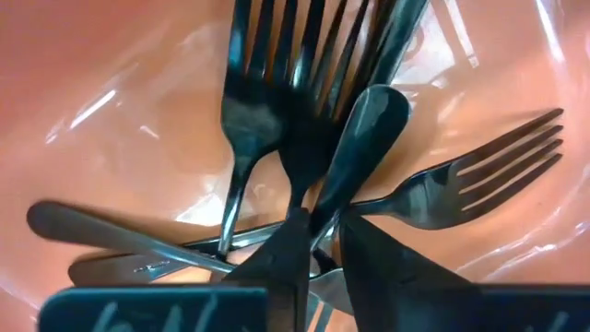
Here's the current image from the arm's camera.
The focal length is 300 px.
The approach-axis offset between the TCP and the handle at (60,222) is 5 mm.
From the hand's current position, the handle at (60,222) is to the left.
